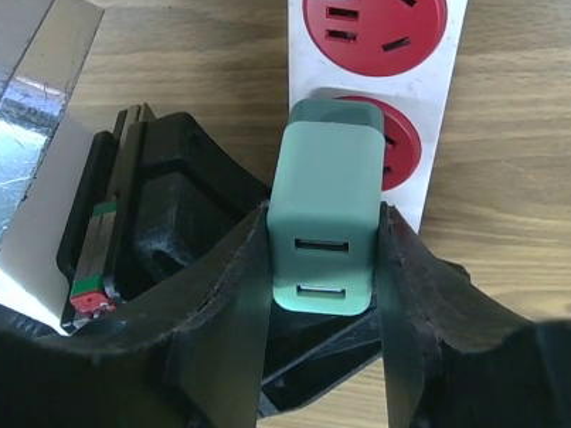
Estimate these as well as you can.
Scanning the photo bottom row first and moving up, which gets encountered later, the green plug or the socket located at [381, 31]? Format: JSON
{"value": "the socket"}
Which direction, left or right, would a camera pan that heads away from the socket? Format: JSON
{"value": "left"}
